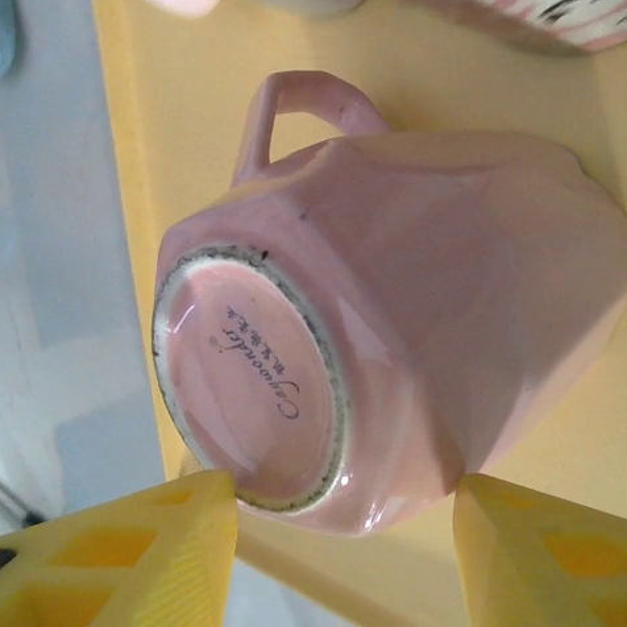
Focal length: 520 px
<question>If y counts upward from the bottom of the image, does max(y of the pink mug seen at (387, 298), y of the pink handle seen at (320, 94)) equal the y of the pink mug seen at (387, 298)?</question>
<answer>no</answer>
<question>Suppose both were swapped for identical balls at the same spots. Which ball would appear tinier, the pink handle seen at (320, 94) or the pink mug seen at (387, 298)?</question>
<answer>the pink handle</answer>
